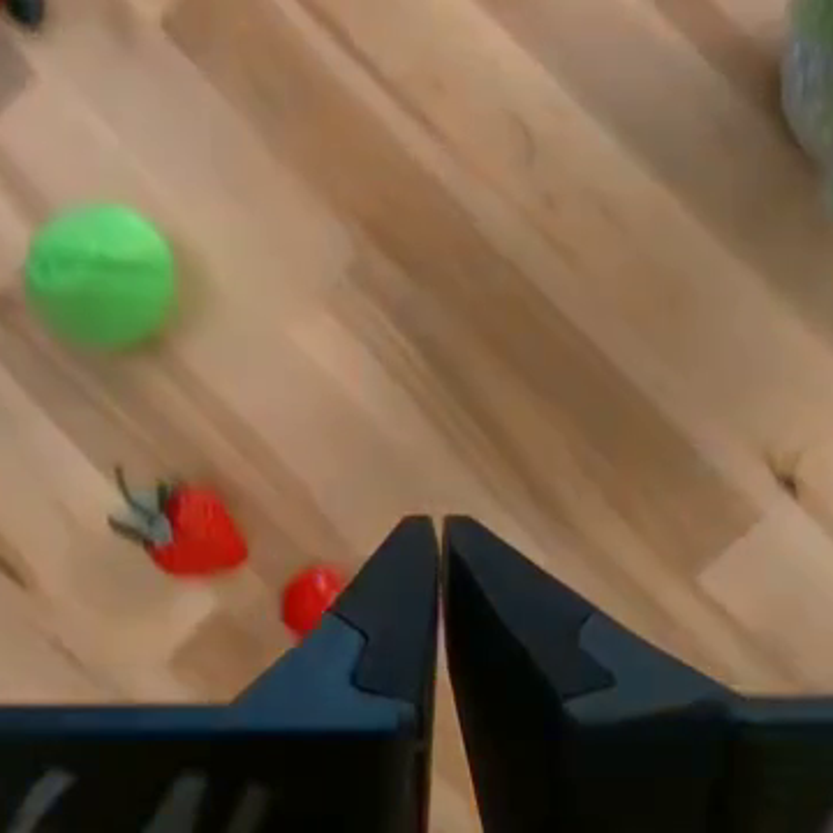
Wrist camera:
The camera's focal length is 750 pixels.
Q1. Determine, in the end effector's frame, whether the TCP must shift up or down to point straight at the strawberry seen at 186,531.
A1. down

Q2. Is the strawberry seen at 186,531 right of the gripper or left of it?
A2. left

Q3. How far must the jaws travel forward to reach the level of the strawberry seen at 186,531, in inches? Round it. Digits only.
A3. 5

